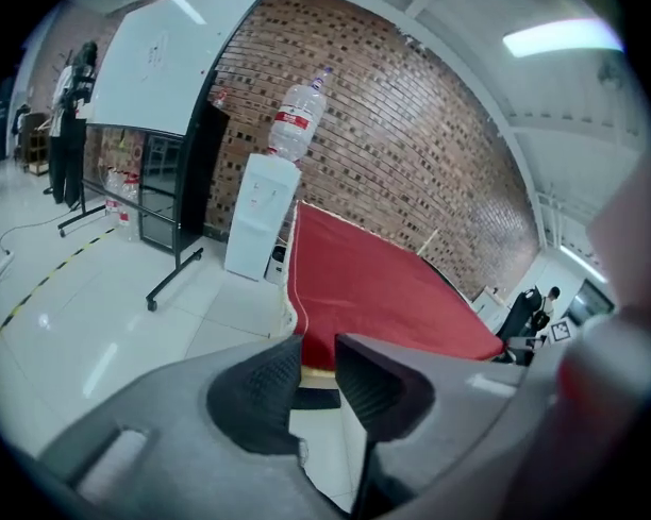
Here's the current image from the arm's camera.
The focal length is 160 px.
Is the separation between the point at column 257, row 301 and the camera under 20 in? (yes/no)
No.

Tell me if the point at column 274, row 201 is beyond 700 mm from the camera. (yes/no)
Yes.

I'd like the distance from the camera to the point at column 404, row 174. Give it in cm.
122.2 cm.

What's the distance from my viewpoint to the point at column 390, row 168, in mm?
1187 mm.

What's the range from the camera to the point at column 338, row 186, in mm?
1230 mm.

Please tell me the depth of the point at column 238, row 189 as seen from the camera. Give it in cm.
114.2 cm.

